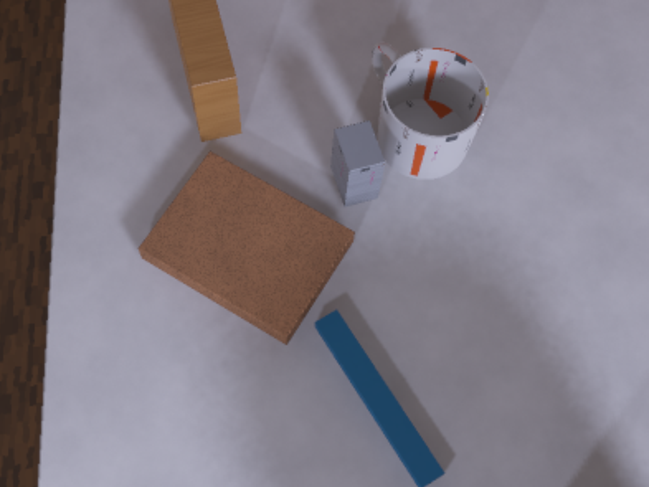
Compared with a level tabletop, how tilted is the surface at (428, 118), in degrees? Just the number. 0
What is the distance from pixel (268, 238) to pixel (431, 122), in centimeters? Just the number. 21.1
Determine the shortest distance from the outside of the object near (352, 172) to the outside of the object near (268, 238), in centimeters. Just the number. 2.7
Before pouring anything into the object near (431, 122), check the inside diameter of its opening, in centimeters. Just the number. 9.2
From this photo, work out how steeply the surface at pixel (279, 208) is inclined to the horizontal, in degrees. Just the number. 0
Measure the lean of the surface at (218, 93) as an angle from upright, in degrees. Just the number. 0
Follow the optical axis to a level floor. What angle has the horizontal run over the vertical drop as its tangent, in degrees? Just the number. 23
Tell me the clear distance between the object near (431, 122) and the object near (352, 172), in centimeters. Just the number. 1.6
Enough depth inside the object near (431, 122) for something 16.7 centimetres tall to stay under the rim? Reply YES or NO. NO
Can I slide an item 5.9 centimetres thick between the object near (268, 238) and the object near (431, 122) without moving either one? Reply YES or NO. YES
